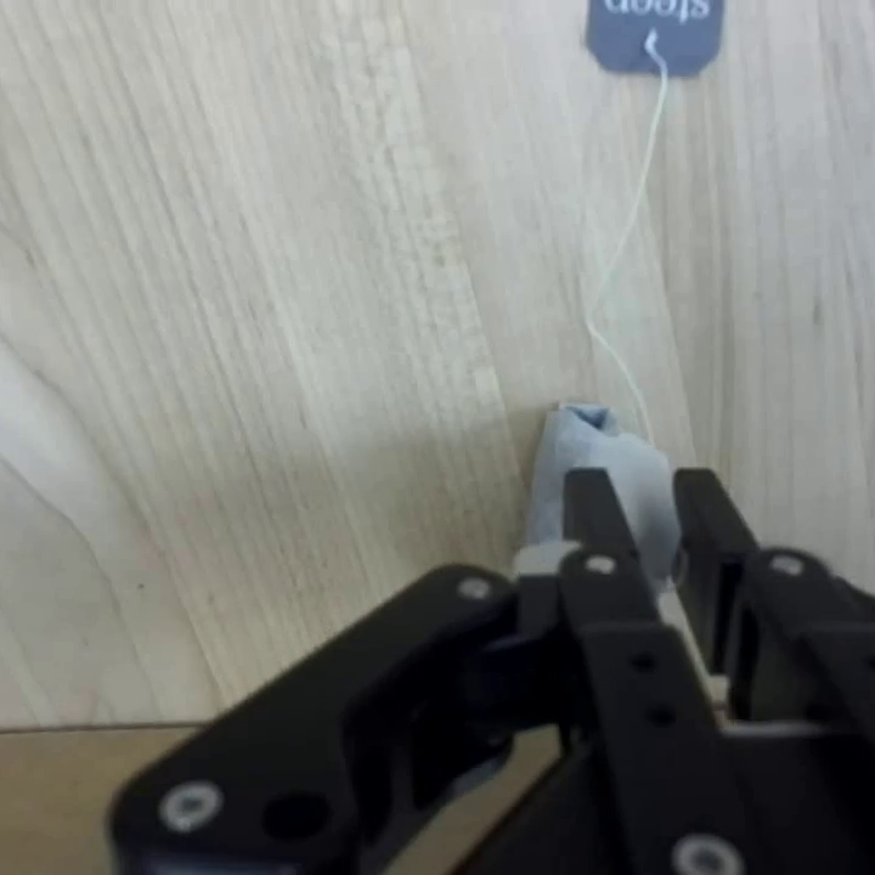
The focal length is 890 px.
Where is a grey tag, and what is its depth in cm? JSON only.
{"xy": [608, 40], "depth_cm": 18.1}
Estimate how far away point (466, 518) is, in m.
0.21
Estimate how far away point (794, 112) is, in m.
0.19
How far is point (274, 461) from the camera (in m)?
0.20
